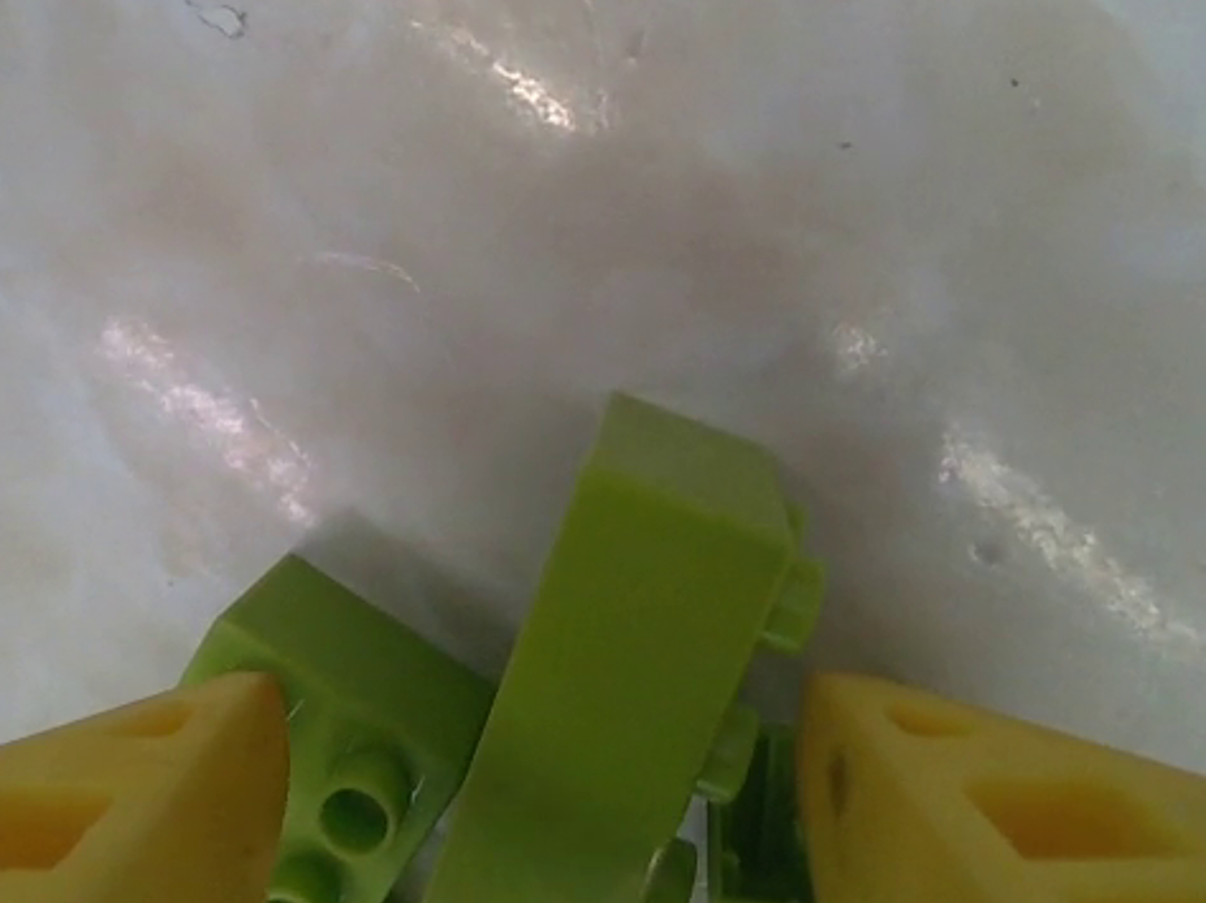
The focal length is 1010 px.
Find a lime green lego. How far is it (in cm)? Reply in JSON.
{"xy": [678, 573], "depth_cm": 8.6}
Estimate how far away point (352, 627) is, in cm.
11.6
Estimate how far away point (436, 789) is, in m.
0.10
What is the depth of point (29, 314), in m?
0.12
